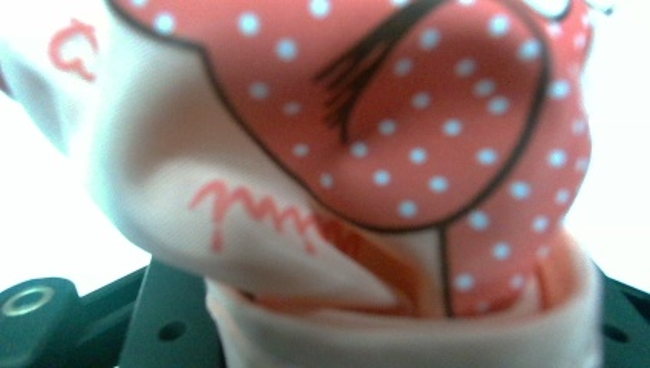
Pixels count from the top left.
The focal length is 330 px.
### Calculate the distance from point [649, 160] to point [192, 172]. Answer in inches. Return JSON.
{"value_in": 16.9}

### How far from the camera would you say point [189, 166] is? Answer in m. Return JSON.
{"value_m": 0.055}

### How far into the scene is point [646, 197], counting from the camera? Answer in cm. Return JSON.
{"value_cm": 31.0}

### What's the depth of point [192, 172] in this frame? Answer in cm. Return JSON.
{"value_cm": 5.5}

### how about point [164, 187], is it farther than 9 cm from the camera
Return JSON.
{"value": false}

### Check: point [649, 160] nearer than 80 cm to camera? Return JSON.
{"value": true}

